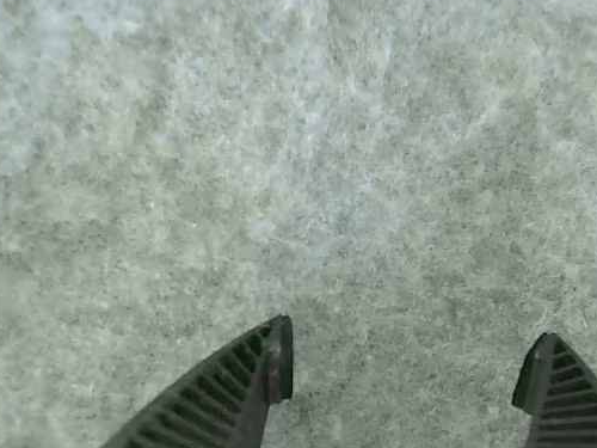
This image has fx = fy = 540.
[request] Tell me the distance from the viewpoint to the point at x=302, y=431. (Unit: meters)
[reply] Approximately 0.131m
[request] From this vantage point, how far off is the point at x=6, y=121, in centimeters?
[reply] Approximately 12.5cm
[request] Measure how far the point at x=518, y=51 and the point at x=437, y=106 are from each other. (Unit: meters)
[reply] Approximately 0.029m
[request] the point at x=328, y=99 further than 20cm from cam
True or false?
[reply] False
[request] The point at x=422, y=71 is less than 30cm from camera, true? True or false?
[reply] True
